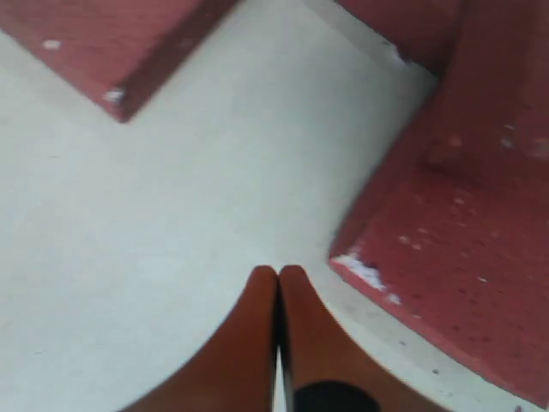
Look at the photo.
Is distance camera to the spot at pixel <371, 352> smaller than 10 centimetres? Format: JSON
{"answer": false}

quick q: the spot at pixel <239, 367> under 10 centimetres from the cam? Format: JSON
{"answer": true}

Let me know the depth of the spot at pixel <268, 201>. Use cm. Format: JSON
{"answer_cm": 22.7}

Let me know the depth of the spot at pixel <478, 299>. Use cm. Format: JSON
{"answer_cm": 18.7}

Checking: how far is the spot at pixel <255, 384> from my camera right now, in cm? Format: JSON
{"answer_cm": 6.4}

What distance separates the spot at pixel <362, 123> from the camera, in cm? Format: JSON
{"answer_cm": 24.4}

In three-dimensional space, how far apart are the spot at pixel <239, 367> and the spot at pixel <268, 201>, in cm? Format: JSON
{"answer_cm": 15.9}

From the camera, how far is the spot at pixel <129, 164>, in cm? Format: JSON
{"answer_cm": 21.6}

